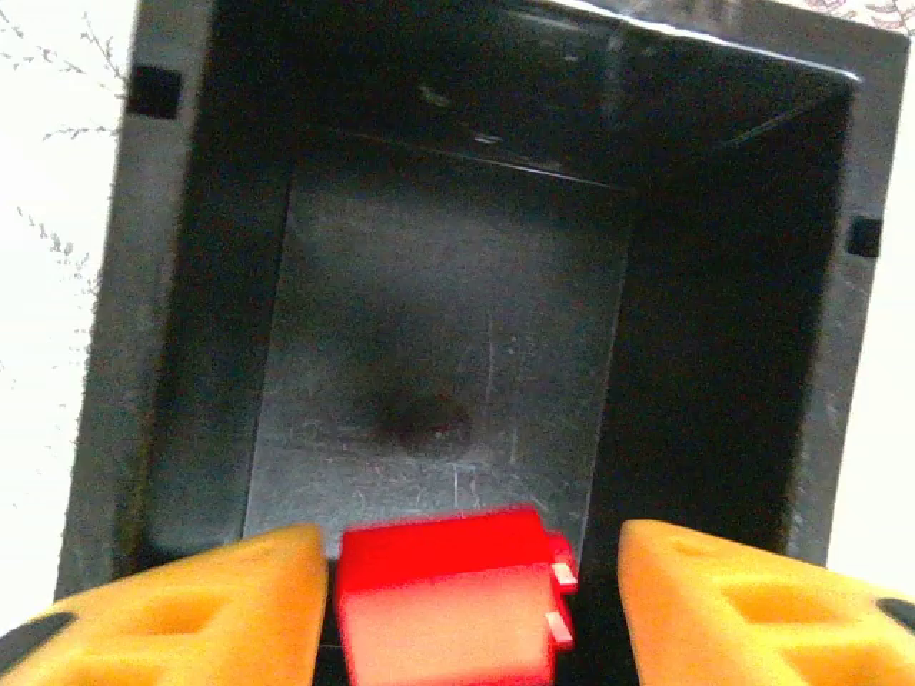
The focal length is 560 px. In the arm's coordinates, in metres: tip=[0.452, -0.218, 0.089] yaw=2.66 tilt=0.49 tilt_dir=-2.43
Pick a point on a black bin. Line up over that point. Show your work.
Black bin: at (446, 256)
Going straight down, the gripper lands at: (473, 547)
Gap right in the picture ≈ 0.006 m (measured parallel to the ground, though from here the point appears left of the landing spot)
Gap up in the picture ≈ 0.060 m
Picture right, in the arm's axes = (cos(yaw), sin(yaw)) = (cos(2.66), sin(2.66)) = (-0.886, 0.463)
Picture up, in the arm's axes = (-sin(yaw), cos(yaw)) = (-0.463, -0.886)
Move = gap right * picture right + gap up * picture up = 0.006 * (-0.886, 0.463) + 0.060 * (-0.463, -0.886) = (-0.033, -0.050) m
Goal = tip + move = (0.452, -0.218) + (-0.033, -0.050) = (0.419, -0.268) m
Length of the move = sqrt((-0.033)^2 + (-0.050)^2) = 0.060 m
Lined up already (within 0.02 m)? 0.060 >= 0.02, so no
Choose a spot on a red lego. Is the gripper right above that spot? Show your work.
Red lego: at (449, 600)
Going straight down, the gripper lands at: (473, 547)
Gap right in the picture ≈ -0.005 m
Gap up in the picture ≈ -0.008 m
Picture right, in the arm's axes = (cos(yaw), sin(yaw)) = (cos(2.66), sin(2.66)) = (-0.886, 0.463)
Picture up, in the arm's axes = (-sin(yaw), cos(yaw)) = (-0.463, -0.886)
Move = gap right * picture right + gap up * picture up = -0.005 * (-0.886, 0.463) + (-0.008) * (-0.463, -0.886) = (0.008, 0.005) m
Goal = tip + move = (0.452, -0.218) + (0.008, 0.005) = (0.460, -0.213) m
Length of the move = sqrt(0.008^2 + 0.005^2) = 0.009 m
Lined up (within 0.02 m)? 0.009 < 0.02, so yes
